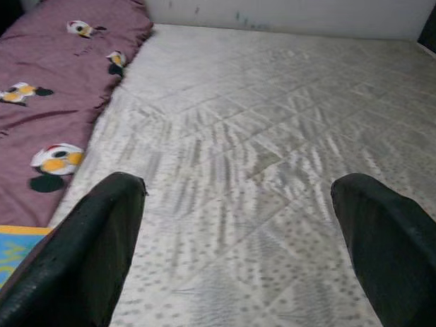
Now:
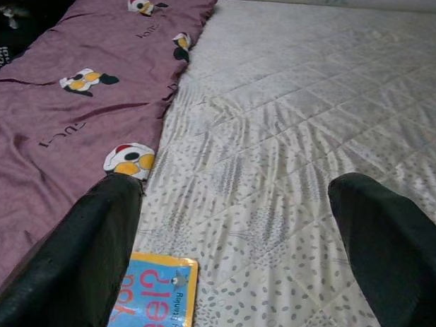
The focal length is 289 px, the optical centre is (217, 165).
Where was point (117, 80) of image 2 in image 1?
[52, 92]
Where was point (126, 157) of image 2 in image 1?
[54, 155]
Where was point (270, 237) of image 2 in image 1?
[179, 211]
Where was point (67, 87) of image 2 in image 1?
[0, 98]
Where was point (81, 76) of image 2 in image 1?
[15, 89]
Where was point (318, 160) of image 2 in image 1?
[228, 151]
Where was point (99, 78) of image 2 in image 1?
[34, 90]
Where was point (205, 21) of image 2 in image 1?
[142, 42]
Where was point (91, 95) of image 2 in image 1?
[24, 105]
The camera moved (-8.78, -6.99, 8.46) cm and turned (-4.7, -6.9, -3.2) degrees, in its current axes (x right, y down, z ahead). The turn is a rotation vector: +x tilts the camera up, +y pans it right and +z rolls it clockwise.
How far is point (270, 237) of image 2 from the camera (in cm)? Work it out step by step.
Match in image 1: (179, 211)
Lens distortion: small
Without the rotation = (179, 211) rotated by (4.7, 6.9, 3.2) degrees = (212, 185)
Disparity in x = 212 - 270 = -58 px
Pixels from centre = 212 - 217 = -5 px
Depth = (focal length * move right - pixels from centre * move ahead) / disparity = (289 * (-8.78) - (-5) * 8.46) / (-58) = (-2537.42 - (-42.3)) / (-58) = -2495.12 / (-58) = 43.0 cm
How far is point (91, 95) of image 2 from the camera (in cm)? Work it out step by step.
Match in image 1: (24, 105)
Lens distortion: small
Without the rotation = (24, 105) rotated by (4.7, 6.9, 3.2) degrees = (71, 75)
Disparity in x = 71 - 91 = -20 px
Pixels from centre = 71 - 217 = -146 px
Depth = (focal length * move right - pixels from centre * move ahead) / disparity = (289 * (-8.78) - (-146) * 8.46) / (-20) = (-2537.42 - (-1235.16)) / (-20) = -1302.26 / (-20) = 65.1 cm
